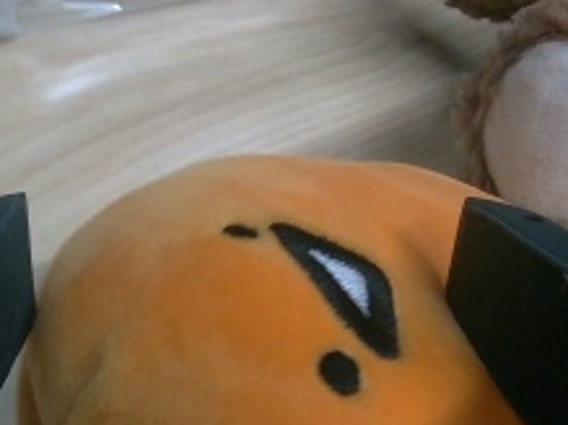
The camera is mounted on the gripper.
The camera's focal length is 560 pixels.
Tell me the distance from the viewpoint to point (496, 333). 9.2 cm.
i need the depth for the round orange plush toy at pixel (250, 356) 8.3 cm.
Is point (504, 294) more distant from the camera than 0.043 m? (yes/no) Yes.
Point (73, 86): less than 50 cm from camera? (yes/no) Yes.
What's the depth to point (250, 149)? 23.7 cm.
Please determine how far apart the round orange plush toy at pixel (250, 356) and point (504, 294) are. 3.9 cm.
